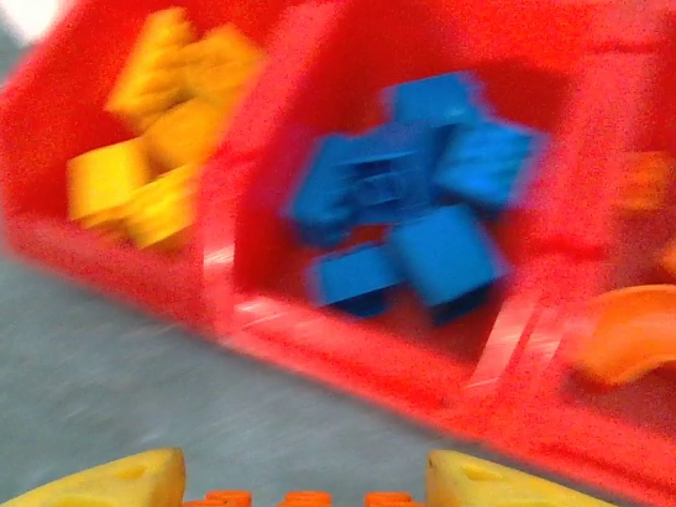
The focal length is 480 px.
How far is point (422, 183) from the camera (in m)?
0.204
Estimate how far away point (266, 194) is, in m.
0.197
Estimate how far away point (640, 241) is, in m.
0.224
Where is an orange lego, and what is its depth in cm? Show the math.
Position in the image: (646, 170)
Edge pixels: (639, 212), (652, 152)
Apparent span = √((652 - 639)² + (212 - 152)²) = 61 px
True span ≈ 3.0 cm
Depth = focal length × true span / apparent span = 480 × 3.0 / 61 = 23.6 cm
